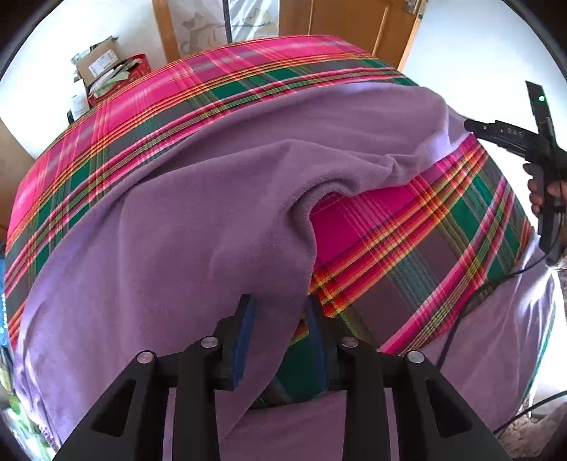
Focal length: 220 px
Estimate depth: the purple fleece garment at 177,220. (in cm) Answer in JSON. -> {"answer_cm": 13.2}
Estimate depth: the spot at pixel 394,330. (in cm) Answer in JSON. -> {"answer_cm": 12.6}
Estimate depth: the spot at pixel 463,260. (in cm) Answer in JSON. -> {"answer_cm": 14.5}
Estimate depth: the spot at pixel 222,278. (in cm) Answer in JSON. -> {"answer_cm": 12.1}
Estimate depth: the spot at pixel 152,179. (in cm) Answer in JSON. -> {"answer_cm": 14.4}
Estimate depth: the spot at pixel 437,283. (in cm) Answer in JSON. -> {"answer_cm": 13.8}
